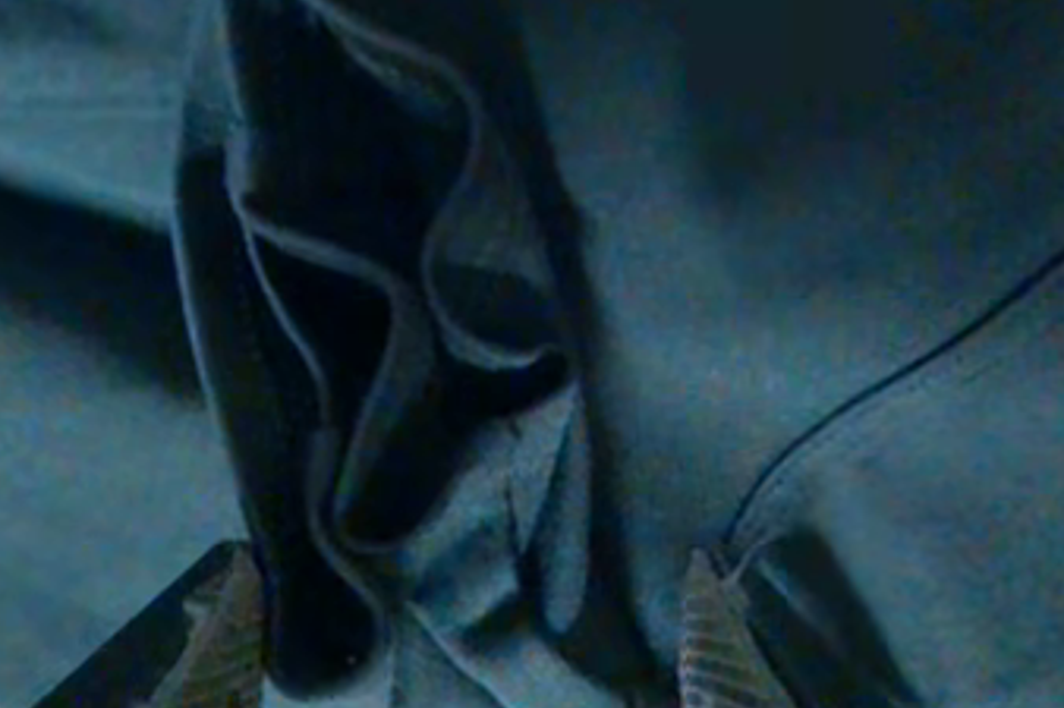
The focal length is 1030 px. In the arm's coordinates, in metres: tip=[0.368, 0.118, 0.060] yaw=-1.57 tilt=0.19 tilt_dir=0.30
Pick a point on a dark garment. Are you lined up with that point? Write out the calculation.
Dark garment: at (530, 143)
Going straight down, the gripper lands at: (498, 394)
Offset right in the picture ≈ 0.004 m
Offset up in the picture ≈ 0.036 m
Picture right, in the arm's axes = (cos(yaw), sin(yaw)) = (cos(-1.57), sin(-1.57)) = (0.001, -1.000)
Picture up, in the arm's axes = (-sin(yaw), cos(yaw)) = (1.000, 0.001)
Move = offset right × picture right + offset up × picture up = 0.004 × (0.001, -1.000) + 0.036 × (1.000, 0.001) = (0.036, -0.004) m
Goal = tip + move = (0.368, 0.118) + (0.036, -0.004) = (0.404, 0.114) m
Length of the move = √(0.036² + (-0.004)²) = 0.036 m
Lined up (within 0.02 m)? 0.036 ≥ 0.02, so no
